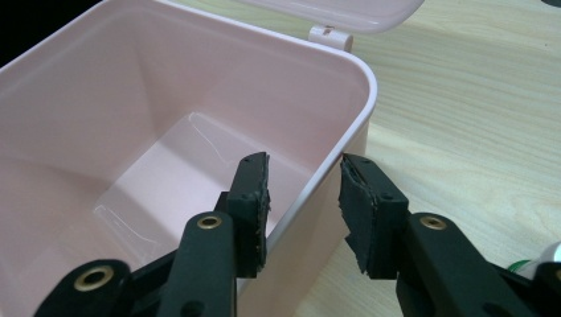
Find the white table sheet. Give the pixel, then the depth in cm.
Not in this picture

Find an empty box and give the pixel.
(132, 99)

From pixel (389, 83), how far is pixel (151, 61)? In cm, please. Round it.
22

How far away does pixel (199, 21) sit from the point where this was shot? In cm, please. Round it.
18

